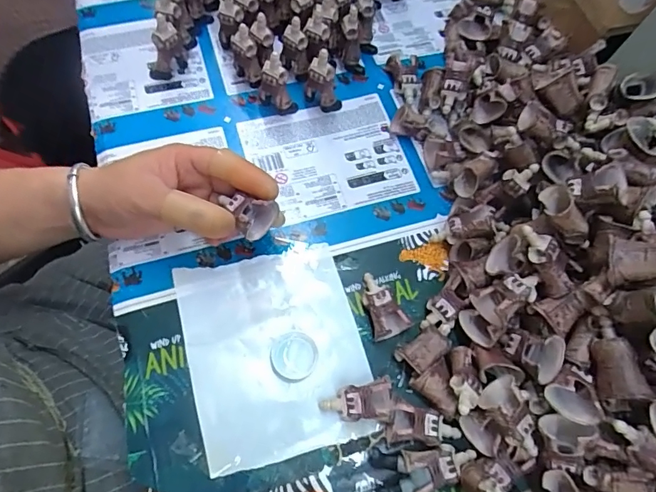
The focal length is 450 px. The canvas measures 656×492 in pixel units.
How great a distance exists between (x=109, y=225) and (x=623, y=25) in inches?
17.78

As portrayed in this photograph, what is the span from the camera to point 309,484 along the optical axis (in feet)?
0.967

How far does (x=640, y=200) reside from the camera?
0.287m

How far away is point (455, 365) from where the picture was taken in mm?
310

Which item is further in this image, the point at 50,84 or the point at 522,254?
the point at 50,84

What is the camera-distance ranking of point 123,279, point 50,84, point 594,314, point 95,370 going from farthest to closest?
point 50,84, point 95,370, point 123,279, point 594,314

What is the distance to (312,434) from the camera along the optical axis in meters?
0.303

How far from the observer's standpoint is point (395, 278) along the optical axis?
35.2 cm

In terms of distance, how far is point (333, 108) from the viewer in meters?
0.403

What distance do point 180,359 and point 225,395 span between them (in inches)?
1.68

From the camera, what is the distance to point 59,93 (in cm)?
60.3

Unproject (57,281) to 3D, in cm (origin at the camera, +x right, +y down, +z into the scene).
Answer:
(-27.1, 3.6, 44.5)

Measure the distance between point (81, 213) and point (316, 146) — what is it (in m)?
0.193

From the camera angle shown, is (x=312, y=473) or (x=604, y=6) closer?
(x=312, y=473)

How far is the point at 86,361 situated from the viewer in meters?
0.375

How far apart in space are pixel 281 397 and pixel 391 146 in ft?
0.744

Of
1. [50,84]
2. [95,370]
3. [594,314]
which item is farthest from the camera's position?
[50,84]

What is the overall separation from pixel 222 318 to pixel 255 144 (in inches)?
6.18

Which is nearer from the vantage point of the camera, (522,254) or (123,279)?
(522,254)

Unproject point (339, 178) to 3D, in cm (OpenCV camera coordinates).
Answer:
(1.0, -5.8, 38.1)

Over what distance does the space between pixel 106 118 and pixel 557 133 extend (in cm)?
36.6

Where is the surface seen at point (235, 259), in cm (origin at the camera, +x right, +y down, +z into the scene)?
(-7.2, 1.0, 34.7)

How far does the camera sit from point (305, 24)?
39.2 cm
